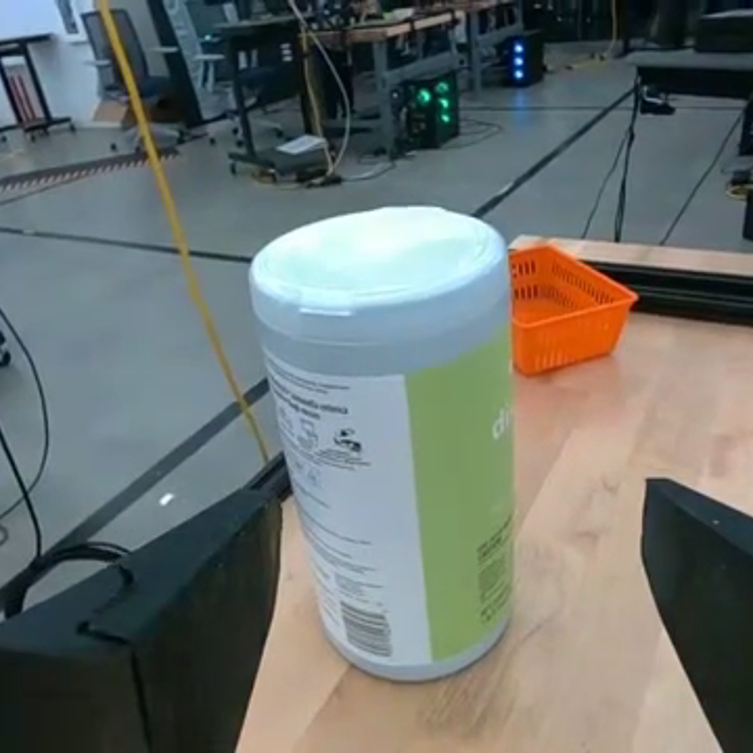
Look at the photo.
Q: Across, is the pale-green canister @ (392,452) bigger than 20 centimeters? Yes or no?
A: No
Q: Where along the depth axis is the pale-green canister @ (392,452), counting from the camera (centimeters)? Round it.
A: Roughly 27 centimeters
